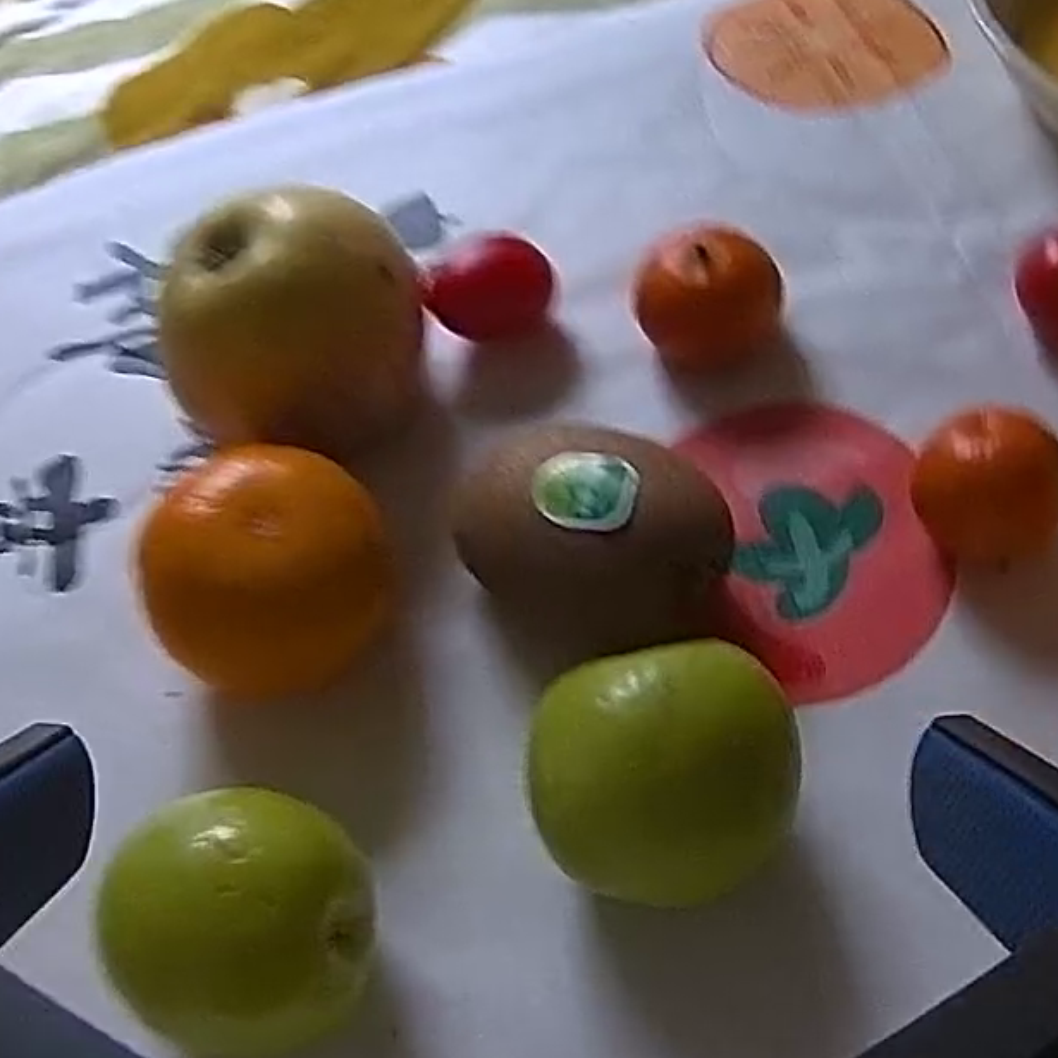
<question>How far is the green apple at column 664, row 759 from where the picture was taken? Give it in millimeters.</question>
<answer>Estimated at 225 millimeters.</answer>
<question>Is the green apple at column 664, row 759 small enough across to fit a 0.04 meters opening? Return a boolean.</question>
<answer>false</answer>
